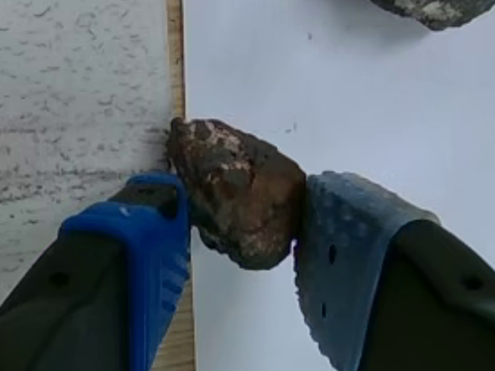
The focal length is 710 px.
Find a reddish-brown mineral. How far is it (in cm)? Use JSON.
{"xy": [245, 188], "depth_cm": 12.7}
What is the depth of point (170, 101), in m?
0.114
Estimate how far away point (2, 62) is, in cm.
10.5
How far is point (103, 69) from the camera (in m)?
0.108
